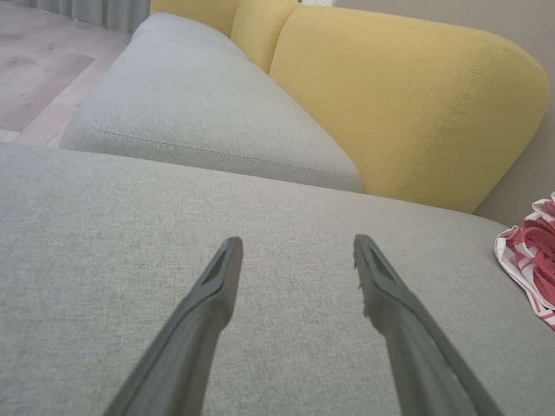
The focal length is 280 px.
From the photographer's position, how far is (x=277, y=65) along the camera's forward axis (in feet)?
4.42

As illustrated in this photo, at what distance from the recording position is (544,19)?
626 millimetres

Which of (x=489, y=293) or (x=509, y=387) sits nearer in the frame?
(x=509, y=387)

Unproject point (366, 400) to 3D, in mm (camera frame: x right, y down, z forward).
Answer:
(49, 107, 147)

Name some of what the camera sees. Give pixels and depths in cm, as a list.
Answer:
- mustard-yellow padded backrest [406,104]: 60.1 cm

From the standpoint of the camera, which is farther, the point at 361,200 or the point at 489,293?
the point at 361,200

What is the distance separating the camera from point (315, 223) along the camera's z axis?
0.941ft

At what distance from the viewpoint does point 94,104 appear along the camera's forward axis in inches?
18.61

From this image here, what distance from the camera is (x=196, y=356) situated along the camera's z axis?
0.07 meters

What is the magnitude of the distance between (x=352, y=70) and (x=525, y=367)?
0.79 meters

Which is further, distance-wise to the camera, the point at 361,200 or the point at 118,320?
the point at 361,200

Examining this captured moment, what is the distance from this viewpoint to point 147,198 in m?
0.25

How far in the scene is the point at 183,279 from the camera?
181mm

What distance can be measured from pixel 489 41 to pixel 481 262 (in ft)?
1.44

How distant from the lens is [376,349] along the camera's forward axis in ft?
0.58

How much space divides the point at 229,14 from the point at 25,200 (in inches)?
105.01

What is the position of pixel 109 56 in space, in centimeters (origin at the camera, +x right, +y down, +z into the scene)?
(-118.8, -107.7, 208.1)

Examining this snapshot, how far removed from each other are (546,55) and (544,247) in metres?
0.60
